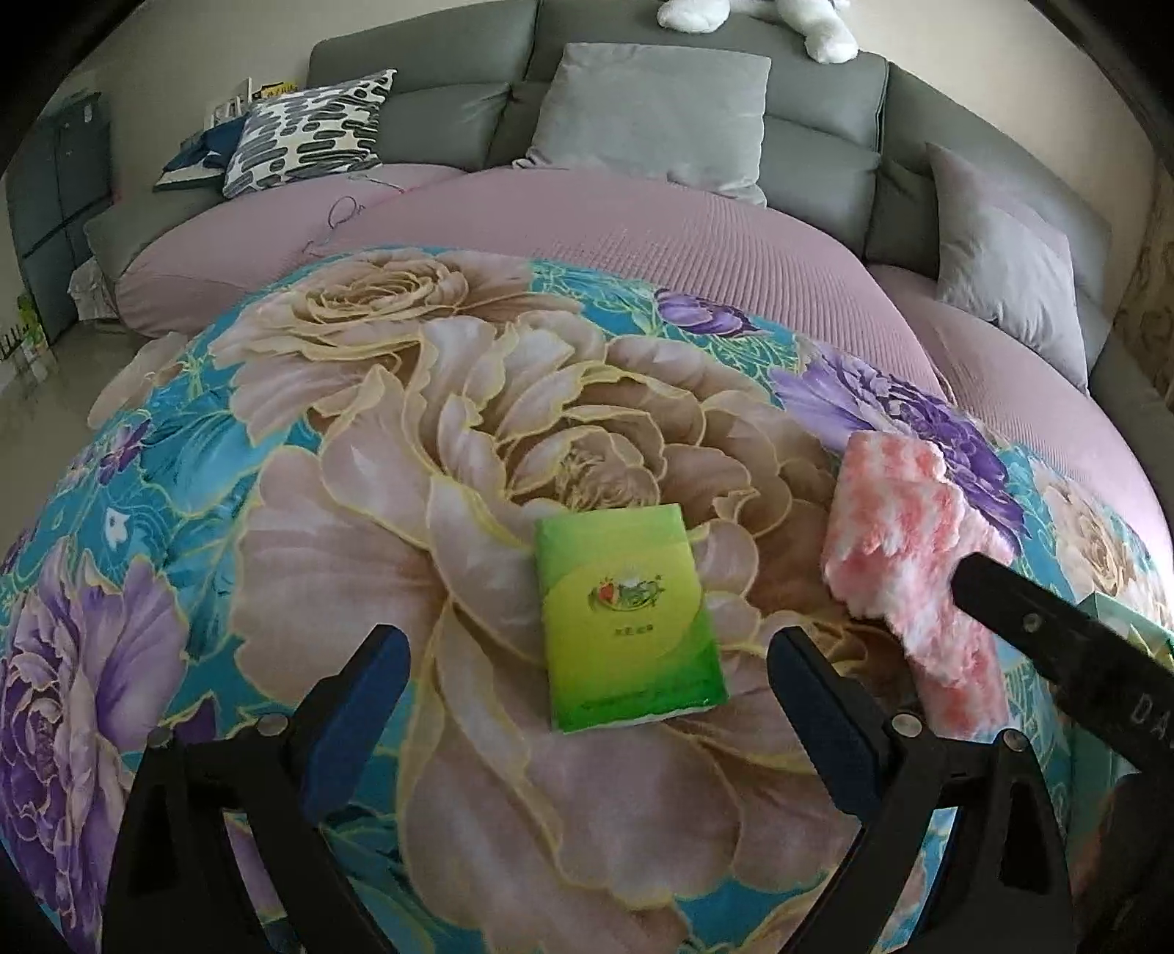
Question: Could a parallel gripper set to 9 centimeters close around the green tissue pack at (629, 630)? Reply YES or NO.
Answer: YES

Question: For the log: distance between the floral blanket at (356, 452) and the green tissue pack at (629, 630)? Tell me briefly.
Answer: roughly 12.8 centimeters

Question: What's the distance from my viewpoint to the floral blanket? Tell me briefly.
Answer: Approximately 16.5 centimeters.

